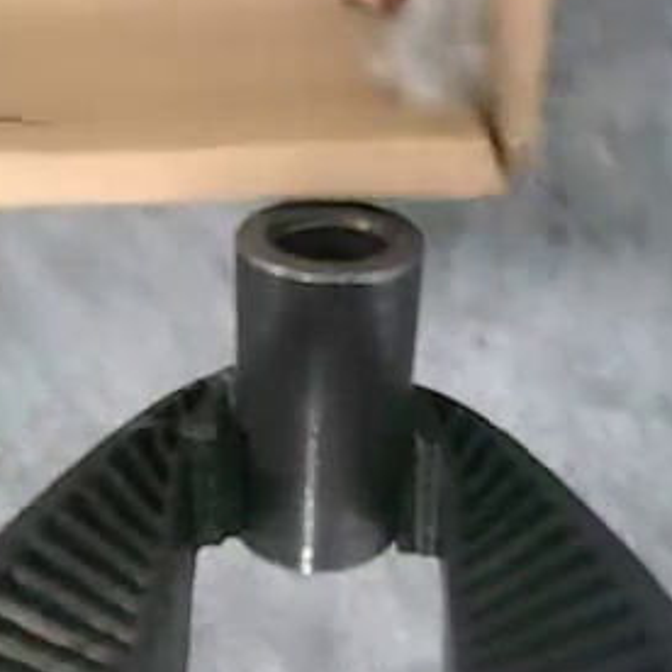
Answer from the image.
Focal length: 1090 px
Sanity check: how long is the sleeve really in centimetres?
4

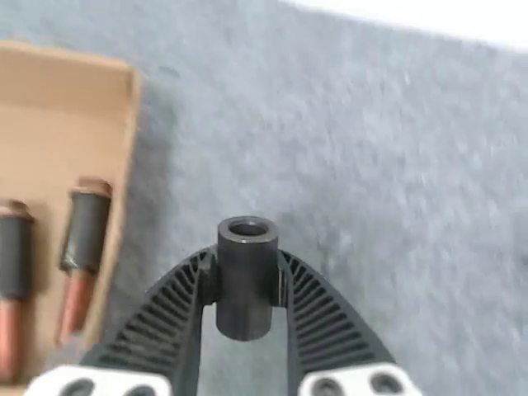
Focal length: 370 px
Sanity check: how long is the dark sleeve really in centimetres?
4

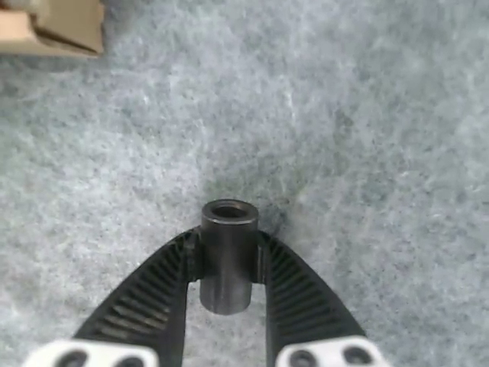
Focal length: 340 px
Sanity check: how long is the held sleeve really in centimetres?
4

